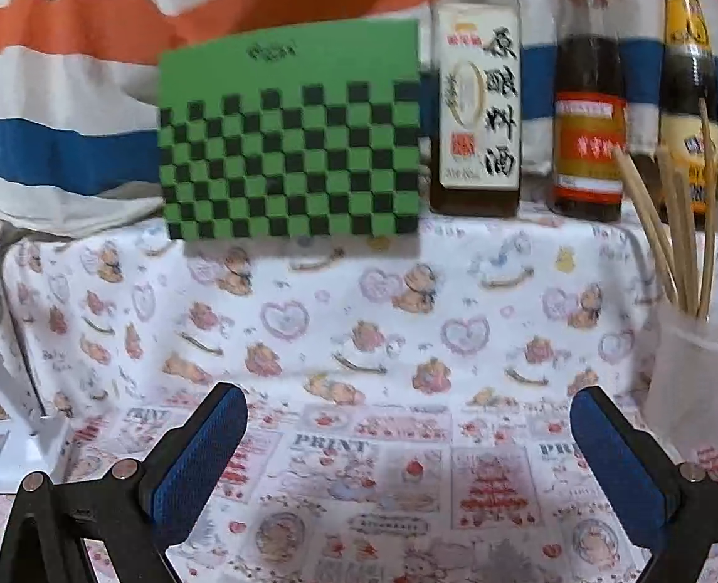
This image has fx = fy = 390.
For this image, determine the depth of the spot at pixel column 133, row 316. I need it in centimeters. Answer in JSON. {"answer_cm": 29.6}
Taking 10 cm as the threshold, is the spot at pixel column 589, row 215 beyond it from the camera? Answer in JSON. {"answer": true}
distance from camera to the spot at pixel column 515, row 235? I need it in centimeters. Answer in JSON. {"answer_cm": 24.0}
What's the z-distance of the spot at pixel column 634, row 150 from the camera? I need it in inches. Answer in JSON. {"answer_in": 10.3}
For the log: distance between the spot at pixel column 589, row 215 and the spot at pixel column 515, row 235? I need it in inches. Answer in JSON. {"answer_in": 3.1}
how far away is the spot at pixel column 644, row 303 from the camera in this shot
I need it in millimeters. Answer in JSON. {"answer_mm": 244}
